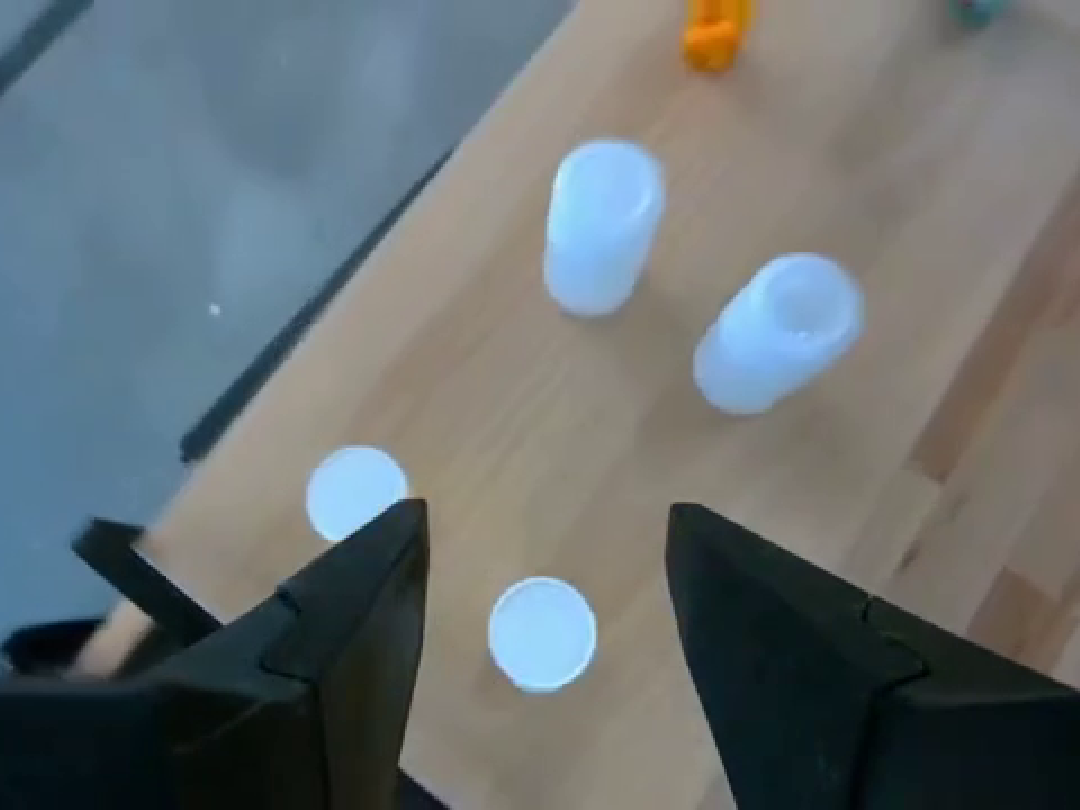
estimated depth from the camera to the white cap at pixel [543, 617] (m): 0.178
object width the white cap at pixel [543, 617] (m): 0.026
